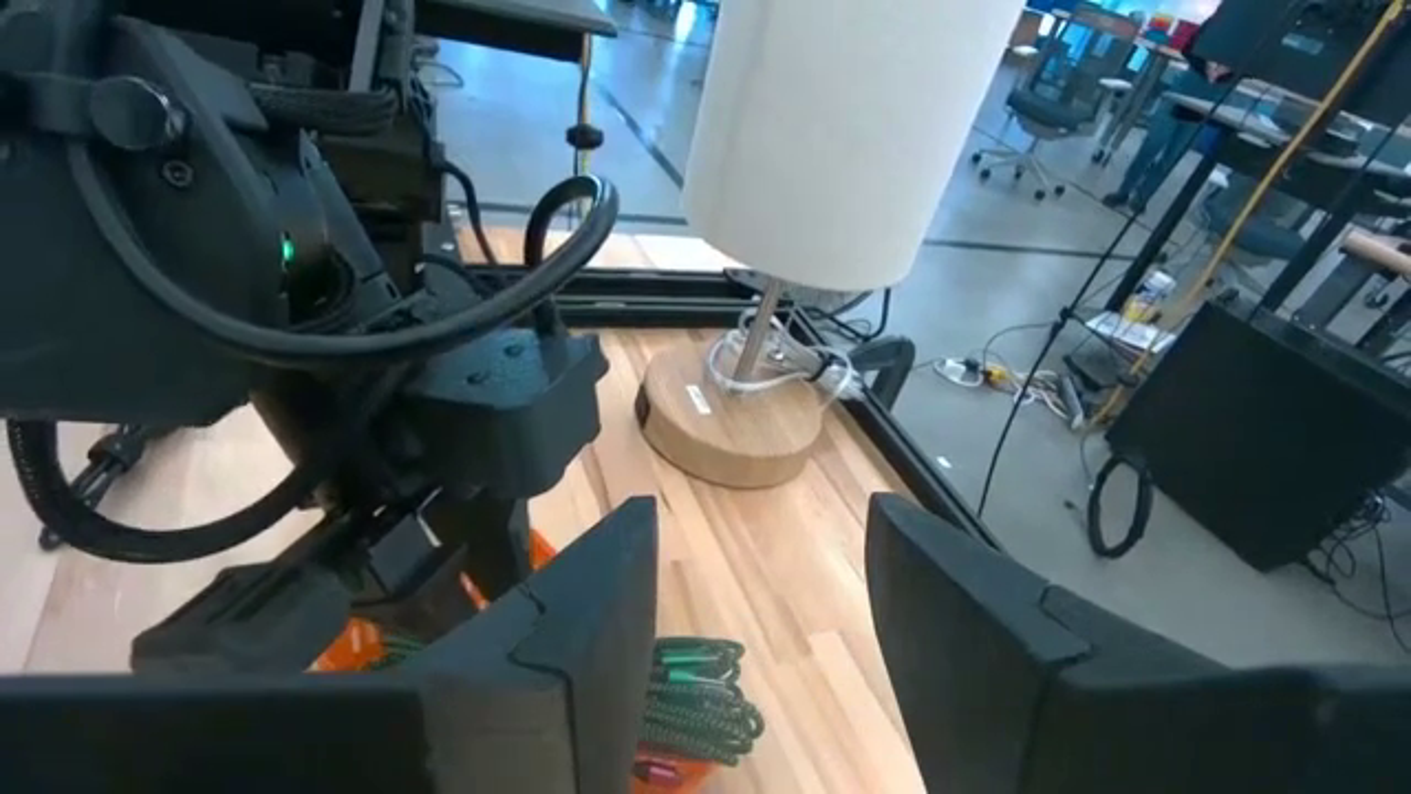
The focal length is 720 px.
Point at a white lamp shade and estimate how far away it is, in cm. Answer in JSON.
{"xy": [845, 78], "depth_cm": 35.2}
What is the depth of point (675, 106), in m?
4.305
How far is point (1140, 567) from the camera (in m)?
1.964
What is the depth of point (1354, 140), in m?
2.170
